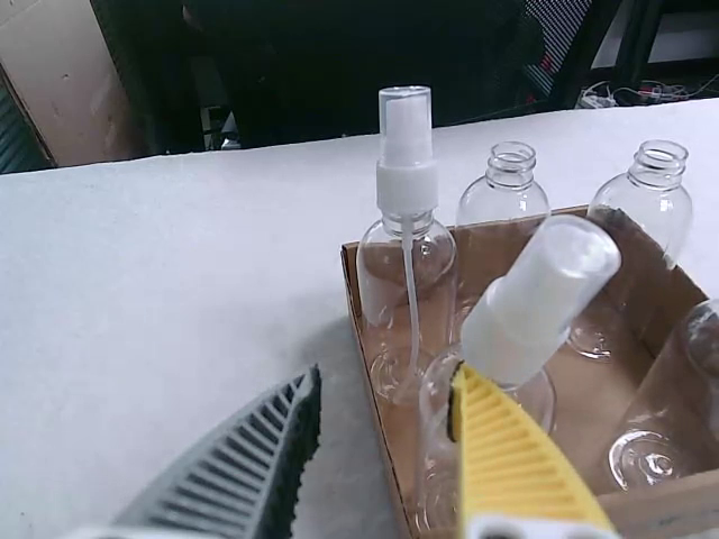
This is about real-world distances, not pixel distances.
[request] how far between the point at (517, 386) and the point at (458, 75)
[reply] ~21.3 inches
[request] how far between the point at (66, 444) and the point at (94, 73)
[reply] ~48.5 inches
[request] how far between the point at (417, 245) and the point at (292, 190)
[reply] ~9.7 inches
[request] Which one is deeper in the image, the point at (517, 386) or the point at (612, 318)?
[reply] The point at (612, 318)
[request] distance from camera to the point at (458, 75)?
[reply] ~24.0 inches
[request] Depth-wise, which is further back, the point at (66, 444) or the point at (94, 73)?
[reply] The point at (94, 73)
[request] Does the point at (417, 245) appear closer to the camera than the point at (292, 190) in this picture? True or false?
[reply] True
